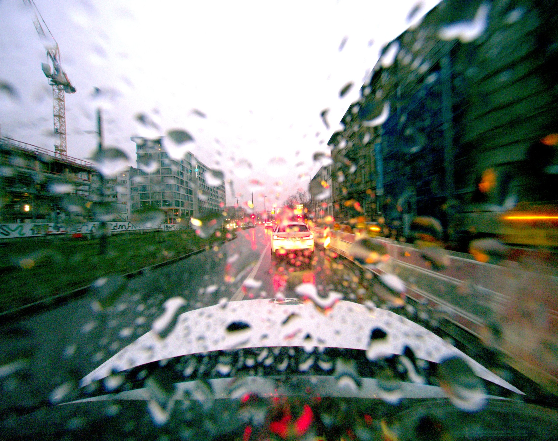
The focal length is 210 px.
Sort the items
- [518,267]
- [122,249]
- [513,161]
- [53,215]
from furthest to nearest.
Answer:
[53,215] → [122,249] → [513,161] → [518,267]

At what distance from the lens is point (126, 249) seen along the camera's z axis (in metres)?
14.5

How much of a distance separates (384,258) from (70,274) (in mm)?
9090

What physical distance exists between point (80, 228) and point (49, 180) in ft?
43.3

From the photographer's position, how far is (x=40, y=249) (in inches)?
764

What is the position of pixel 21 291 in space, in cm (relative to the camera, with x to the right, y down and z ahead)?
(-617, 168, 493)

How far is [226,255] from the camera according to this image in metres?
9.55

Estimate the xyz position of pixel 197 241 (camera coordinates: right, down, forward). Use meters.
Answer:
(-6.75, 1.75, 16.43)

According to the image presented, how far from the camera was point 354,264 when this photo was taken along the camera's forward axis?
596cm

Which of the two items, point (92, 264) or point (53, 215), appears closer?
point (92, 264)

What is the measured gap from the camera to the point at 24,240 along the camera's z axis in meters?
31.7

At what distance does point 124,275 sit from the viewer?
586cm

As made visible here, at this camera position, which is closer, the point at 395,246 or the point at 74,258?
the point at 395,246

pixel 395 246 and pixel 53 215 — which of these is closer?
pixel 395 246

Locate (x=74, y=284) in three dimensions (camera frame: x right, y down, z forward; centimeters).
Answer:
(-512, 159, 512)

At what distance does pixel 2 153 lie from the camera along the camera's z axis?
7790mm

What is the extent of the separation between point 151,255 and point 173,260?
260cm

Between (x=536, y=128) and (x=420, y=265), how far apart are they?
2.34 meters

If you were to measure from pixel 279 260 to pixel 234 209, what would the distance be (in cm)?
4154

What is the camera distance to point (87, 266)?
781 cm

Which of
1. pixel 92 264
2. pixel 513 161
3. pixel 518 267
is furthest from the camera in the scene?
pixel 92 264

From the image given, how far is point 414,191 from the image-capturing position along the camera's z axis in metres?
11.0

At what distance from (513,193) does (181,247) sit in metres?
13.9
